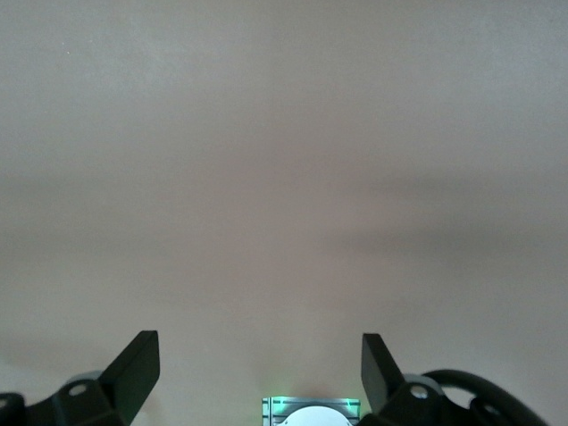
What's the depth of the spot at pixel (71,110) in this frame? Approximately 51.7 cm.
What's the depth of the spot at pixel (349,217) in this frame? Approximately 56.1 cm.
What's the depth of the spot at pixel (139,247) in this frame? Approximately 58.5 cm.
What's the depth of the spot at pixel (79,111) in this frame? Approximately 51.7 cm.
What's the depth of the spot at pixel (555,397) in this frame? Approximately 66.6 cm.
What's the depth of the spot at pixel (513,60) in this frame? Approximately 48.3 cm.
